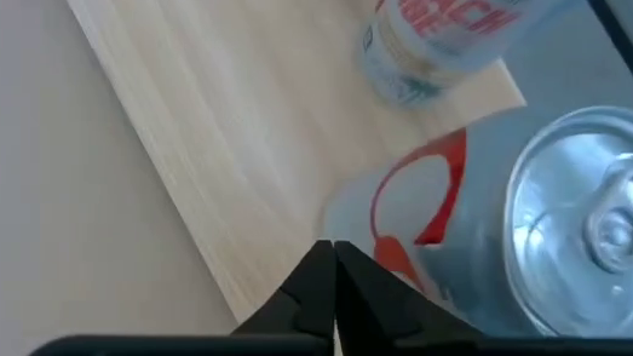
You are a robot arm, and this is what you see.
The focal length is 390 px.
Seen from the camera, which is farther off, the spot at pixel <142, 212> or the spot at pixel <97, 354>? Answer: The spot at pixel <142, 212>.
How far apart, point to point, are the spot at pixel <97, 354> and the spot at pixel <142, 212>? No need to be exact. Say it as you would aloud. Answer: Twenty centimetres.
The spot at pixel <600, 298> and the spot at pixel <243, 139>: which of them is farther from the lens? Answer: The spot at pixel <243, 139>.
